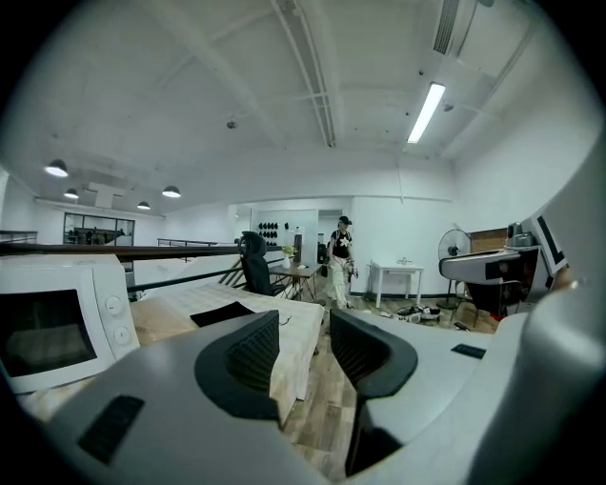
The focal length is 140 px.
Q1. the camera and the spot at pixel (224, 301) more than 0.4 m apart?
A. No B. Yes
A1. B.

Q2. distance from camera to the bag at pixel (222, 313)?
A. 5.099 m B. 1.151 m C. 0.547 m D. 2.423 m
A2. C.

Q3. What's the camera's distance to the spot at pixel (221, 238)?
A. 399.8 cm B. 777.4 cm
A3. A.

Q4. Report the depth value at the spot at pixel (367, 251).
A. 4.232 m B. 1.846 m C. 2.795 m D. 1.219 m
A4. C.

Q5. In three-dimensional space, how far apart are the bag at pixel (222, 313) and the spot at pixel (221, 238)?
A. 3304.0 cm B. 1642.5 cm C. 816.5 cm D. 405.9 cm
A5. D.

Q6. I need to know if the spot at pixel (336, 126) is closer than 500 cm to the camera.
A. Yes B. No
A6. A.

